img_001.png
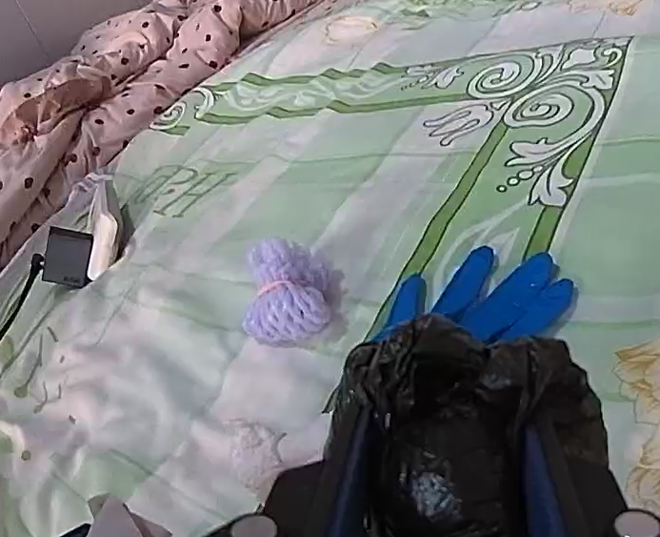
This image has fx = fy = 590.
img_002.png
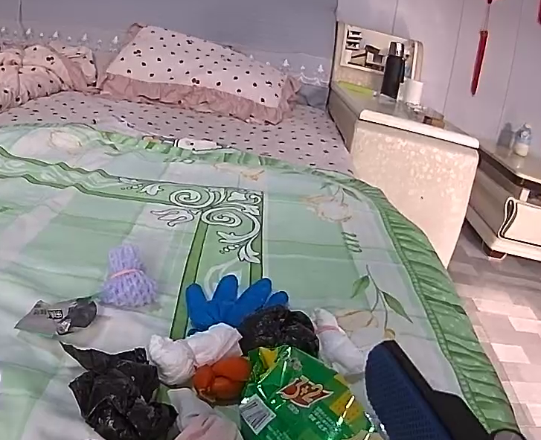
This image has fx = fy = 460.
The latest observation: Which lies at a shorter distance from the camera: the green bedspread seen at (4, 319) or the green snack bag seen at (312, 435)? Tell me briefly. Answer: Going with the green snack bag.
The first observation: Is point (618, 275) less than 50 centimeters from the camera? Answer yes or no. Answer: Yes.
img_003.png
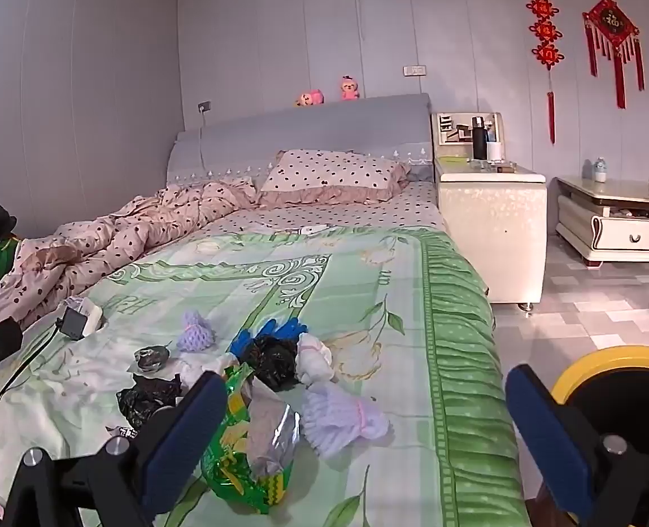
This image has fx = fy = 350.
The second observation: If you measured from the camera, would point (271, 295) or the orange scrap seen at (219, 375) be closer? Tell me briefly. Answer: Closer: the orange scrap seen at (219, 375)
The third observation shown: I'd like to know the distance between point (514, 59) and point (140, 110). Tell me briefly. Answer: Estimated: 274.1 centimeters.
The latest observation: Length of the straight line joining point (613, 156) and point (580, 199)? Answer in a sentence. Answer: It comes to 69.0 centimeters.
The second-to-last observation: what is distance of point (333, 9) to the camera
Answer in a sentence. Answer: I'd say 213.6 centimeters.
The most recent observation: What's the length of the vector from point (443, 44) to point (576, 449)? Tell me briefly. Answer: About 259.7 centimeters apart.
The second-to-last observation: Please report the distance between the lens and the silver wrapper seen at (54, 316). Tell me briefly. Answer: Approximately 40.3 centimeters.
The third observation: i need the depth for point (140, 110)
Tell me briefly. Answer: Somewhere near 219.7 centimeters.
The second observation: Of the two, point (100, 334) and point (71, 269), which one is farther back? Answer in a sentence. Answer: Point (71, 269), it's more distant.
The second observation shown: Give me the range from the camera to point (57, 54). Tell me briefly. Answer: Approximately 163.3 centimeters.
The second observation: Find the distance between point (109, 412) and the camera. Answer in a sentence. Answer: The depth is 28.6 centimeters.
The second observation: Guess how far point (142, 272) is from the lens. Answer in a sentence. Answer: The camera is 48.1 centimeters from point (142, 272).
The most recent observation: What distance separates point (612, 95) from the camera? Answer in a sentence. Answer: The camera is 167.6 centimeters from point (612, 95).
